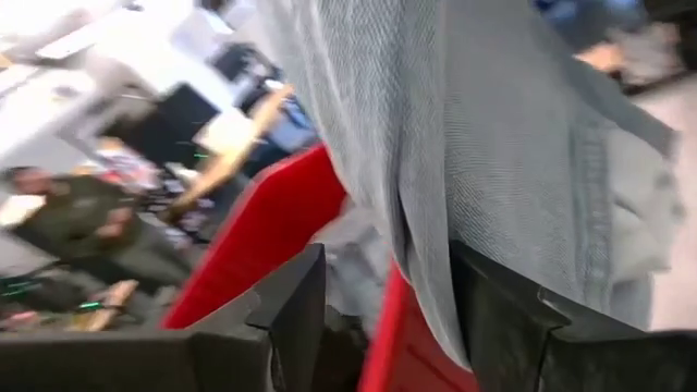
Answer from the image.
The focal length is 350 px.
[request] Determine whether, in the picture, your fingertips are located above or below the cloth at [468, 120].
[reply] below
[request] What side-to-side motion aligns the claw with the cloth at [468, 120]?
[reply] right 2.6 centimetres
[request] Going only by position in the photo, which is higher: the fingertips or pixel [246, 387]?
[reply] the fingertips
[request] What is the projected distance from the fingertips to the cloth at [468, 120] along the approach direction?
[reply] approx. 1.5 centimetres
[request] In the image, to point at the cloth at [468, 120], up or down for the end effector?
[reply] up
